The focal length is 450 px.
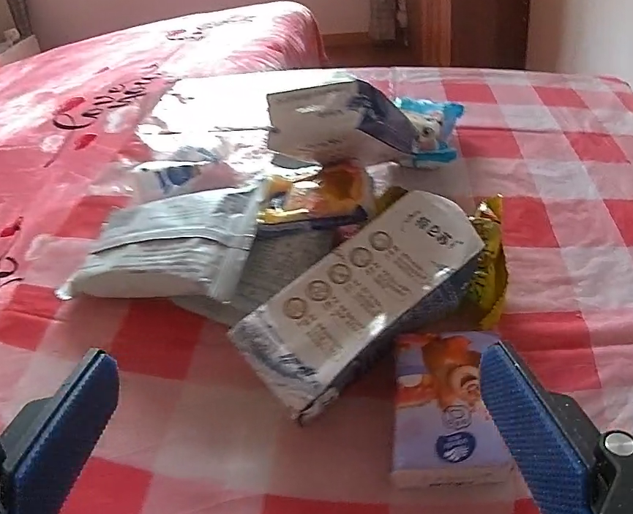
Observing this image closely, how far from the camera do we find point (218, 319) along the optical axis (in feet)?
0.848

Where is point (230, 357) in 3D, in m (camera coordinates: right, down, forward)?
(-0.048, 0.057, 0.242)

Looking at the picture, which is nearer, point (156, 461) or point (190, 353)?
point (156, 461)

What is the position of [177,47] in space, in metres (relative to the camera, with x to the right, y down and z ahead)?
(-0.390, -0.586, 1.118)

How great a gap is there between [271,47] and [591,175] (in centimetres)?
86.7

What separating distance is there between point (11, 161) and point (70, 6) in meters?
2.266

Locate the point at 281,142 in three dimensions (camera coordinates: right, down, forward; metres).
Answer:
(-0.019, -0.061, 0.233)

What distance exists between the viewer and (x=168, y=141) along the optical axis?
43.1 cm

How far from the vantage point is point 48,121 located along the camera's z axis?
0.818 metres

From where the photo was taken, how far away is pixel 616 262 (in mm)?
259

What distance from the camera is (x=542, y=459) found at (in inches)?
3.04

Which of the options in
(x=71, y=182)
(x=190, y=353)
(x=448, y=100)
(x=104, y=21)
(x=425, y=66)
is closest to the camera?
(x=190, y=353)

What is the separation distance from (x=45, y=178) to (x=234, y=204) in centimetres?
53.5

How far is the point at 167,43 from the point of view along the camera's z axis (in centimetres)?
119.1

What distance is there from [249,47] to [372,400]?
97.8 cm

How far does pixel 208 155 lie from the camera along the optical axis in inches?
14.06

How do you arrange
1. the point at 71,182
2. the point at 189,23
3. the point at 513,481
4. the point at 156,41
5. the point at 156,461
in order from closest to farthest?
the point at 513,481 → the point at 156,461 → the point at 71,182 → the point at 156,41 → the point at 189,23

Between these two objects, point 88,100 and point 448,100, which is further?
point 88,100

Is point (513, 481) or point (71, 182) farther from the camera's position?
point (71, 182)

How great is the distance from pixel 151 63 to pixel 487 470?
1.145 metres

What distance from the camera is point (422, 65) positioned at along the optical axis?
194.6 centimetres

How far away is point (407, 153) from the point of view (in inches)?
11.93

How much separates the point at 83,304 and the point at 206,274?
0.364 ft
